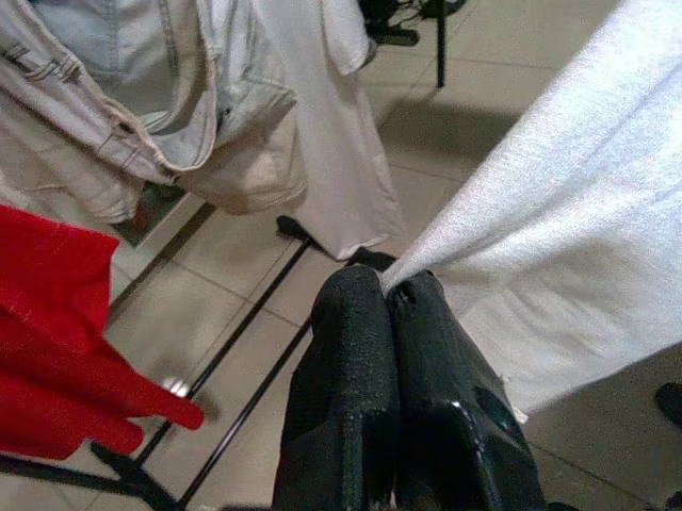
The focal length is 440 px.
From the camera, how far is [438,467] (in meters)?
0.059

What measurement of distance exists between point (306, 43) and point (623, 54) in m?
0.656

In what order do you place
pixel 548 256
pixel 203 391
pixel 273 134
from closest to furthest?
pixel 548 256
pixel 273 134
pixel 203 391

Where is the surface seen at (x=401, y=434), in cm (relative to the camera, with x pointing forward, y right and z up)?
(6.1, 0.8, -2.5)

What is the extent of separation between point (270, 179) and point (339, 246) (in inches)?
14.07

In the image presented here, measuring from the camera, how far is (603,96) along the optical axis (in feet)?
0.236

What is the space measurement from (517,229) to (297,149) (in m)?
0.692

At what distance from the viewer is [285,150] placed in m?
0.722

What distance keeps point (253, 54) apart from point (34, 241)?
324 mm

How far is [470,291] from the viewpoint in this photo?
10.7 centimetres

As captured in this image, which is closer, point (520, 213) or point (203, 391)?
point (520, 213)

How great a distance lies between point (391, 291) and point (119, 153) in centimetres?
54.1

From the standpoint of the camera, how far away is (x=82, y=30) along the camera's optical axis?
478mm

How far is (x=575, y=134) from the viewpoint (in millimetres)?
73

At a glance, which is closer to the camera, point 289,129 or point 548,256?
point 548,256

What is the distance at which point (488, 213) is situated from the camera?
76mm

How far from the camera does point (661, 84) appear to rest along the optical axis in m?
0.075

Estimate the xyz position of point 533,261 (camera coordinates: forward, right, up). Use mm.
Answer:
(96, 42, -1)

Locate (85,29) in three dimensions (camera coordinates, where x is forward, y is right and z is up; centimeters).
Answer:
(47.8, -28.6, 25.4)

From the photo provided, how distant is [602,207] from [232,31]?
1.616 ft

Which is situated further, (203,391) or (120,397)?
(203,391)

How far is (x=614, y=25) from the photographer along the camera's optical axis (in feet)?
0.236

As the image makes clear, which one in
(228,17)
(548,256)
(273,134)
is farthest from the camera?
(273,134)
